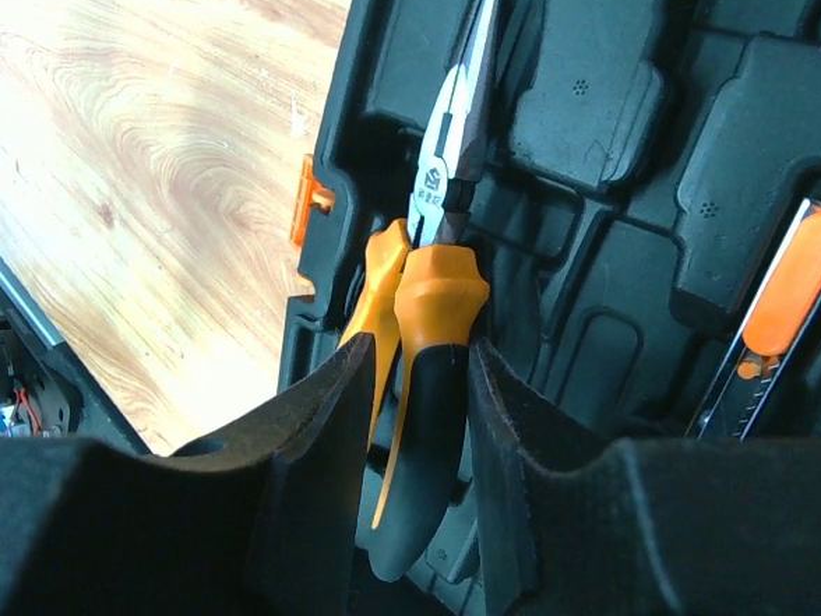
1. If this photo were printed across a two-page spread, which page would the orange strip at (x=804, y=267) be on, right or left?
right
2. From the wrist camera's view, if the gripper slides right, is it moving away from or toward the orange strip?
toward
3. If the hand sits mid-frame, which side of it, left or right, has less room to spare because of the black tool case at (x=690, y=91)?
right
